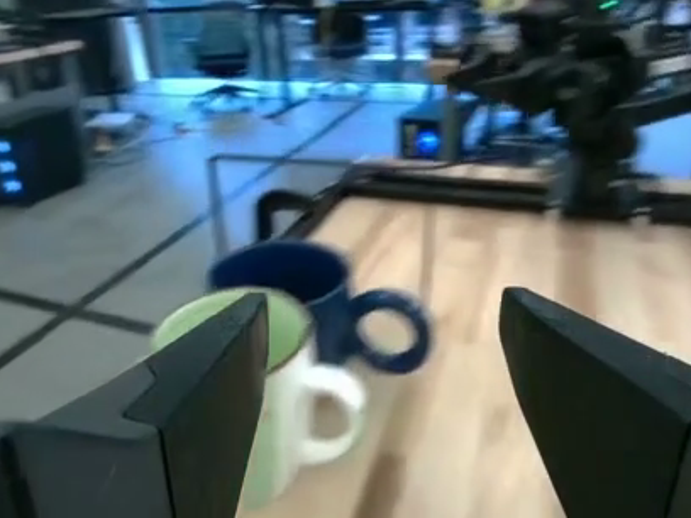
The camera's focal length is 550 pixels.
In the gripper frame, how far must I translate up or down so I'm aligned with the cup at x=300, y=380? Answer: down: 122 millimetres
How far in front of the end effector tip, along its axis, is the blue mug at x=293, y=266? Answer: ~303 millimetres
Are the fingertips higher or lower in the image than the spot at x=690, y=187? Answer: lower
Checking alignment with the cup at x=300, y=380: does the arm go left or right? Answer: left
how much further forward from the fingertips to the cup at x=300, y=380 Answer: ~145 millimetres
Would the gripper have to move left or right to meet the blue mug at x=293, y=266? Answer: left
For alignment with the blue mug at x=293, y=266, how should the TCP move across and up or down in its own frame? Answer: left: 41 millimetres / down: 130 millimetres
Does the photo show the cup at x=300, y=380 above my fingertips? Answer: no
